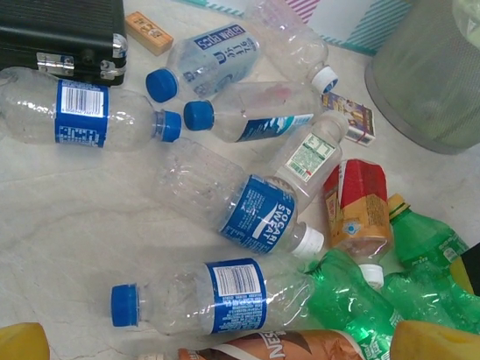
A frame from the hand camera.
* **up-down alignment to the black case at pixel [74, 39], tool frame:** 7.7 centimeters up
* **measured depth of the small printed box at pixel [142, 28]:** 42.0 centimeters
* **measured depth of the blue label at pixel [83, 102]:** 28.7 centimeters
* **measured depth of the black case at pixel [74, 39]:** 30.8 centimeters
